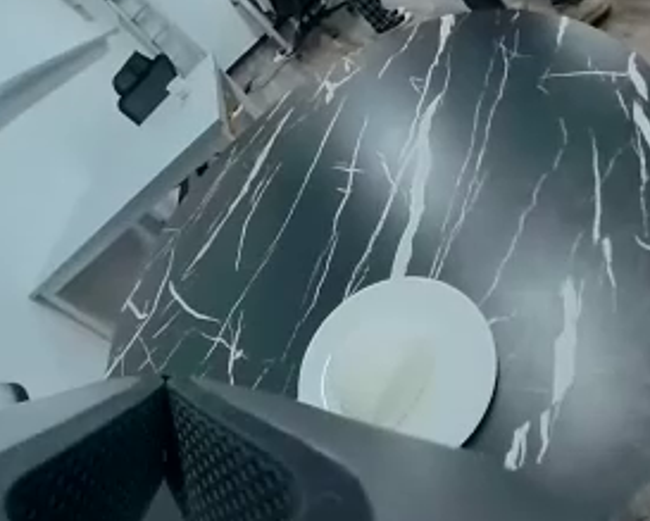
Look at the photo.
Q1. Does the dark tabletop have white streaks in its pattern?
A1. Yes, it does.

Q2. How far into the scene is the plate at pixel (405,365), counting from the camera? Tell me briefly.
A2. That's 296 mm.

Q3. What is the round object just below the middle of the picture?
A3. It is a white plate.

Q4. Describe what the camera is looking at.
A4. The camera looks down on a dark, marble-patterned tabletop with white veins and a round white plate on it. Dark gripper parts with textured pads fill the bottom edge. A pale surface with a black object on it is at the upper left.

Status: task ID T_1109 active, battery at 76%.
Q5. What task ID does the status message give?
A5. T_1109

